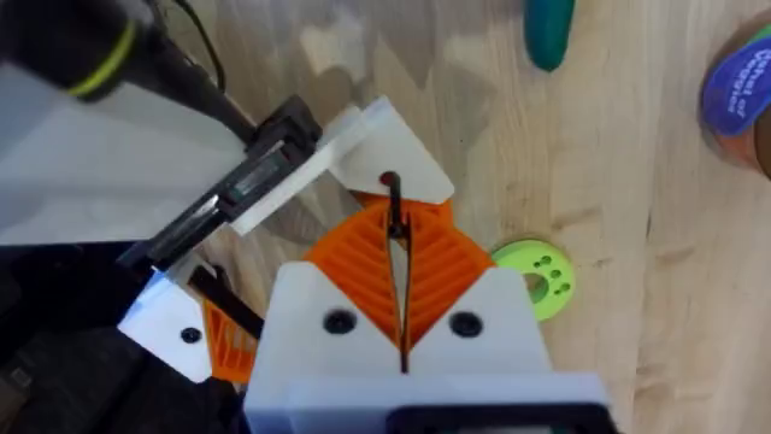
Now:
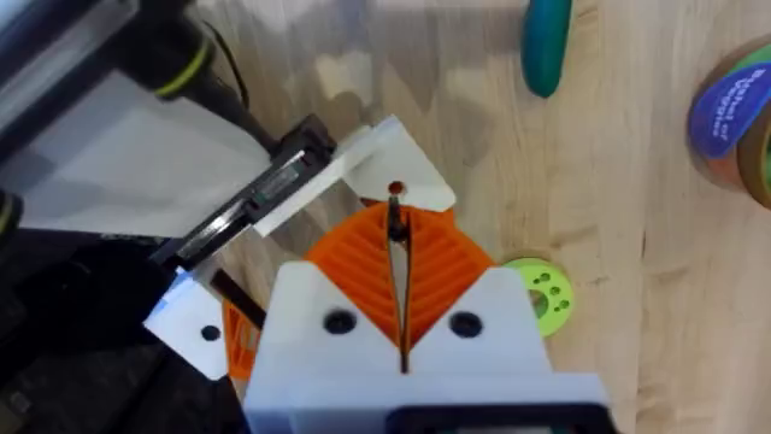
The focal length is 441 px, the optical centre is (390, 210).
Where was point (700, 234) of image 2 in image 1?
[707, 214]
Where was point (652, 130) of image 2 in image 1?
[662, 105]
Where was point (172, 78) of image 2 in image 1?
[92, 73]
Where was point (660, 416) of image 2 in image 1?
[658, 396]
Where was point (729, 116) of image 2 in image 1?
[747, 90]
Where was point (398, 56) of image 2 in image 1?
[390, 26]
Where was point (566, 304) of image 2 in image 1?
[567, 287]
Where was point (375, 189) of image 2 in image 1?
[365, 181]
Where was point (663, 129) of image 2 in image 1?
[673, 104]
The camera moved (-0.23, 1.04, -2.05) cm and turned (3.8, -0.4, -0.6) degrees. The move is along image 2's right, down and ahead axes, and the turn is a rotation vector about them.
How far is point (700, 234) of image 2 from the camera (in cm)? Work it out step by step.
Same point in image 1: (707, 214)
Lens distortion: small
With the camera's turn undone = (707, 214) rotated by (-3.8, 0.4, 0.6) degrees = (712, 247)
Parallax in y = 247 - 234 = 13 px
Pixels from centre = 247 - 210 = 37 px
Depth = (focal length * move down - pixels from centre * move ahead) / parallax = (441 * 1.04 - 37 * (-2.05)) / 13 = (458.64 - (-75.85)) / 13 = 534.49 / 13 = 41.1 cm
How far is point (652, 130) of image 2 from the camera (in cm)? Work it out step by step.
Same point in image 1: (662, 105)
Lens distortion: small
With the camera's turn undone = (662, 105) rotated by (-3.8, 0.4, 0.6) degrees = (664, 138)
Parallax in x = 664 - 652 = 12 px
Pixels from centre = 664 - 390 = 274 px
Depth = (focal length * move right - pixels from centre * move ahead) / parallax = (441 * (-0.23) - 274 * (-2.05)) / 12 = (-101.43 - (-561.7)) / 12 = 460.27 / 12 = 38.4 cm
